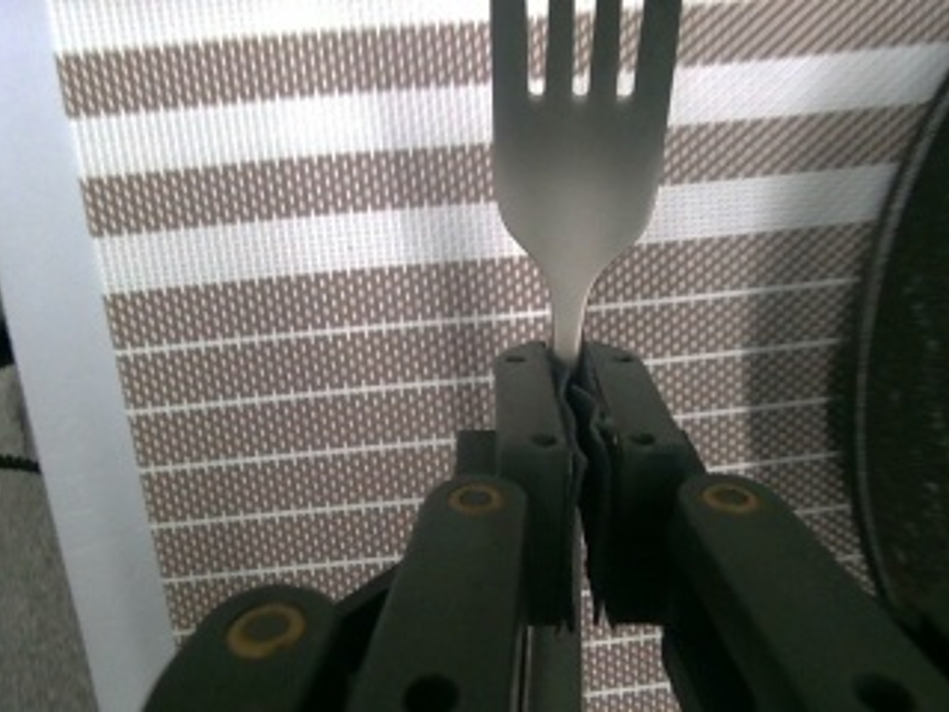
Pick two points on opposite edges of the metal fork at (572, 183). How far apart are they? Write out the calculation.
Real span ≈ 2.4 cm
Edge pixels: (496, 183), (656, 183)
Apparent span = 656 − 496 = 160 px
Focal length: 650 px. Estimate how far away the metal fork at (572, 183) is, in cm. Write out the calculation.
Depth = focal length × real span / apparent span = 650 × 2.4 / 160 = 9.8 cm
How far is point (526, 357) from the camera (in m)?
0.097
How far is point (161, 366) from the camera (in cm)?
13.2
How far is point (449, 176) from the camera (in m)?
0.128
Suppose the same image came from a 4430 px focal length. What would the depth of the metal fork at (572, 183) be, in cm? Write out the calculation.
Depth = focal length × real span / apparent span = 4430 × 2.4 / 160 = 66.5 cm
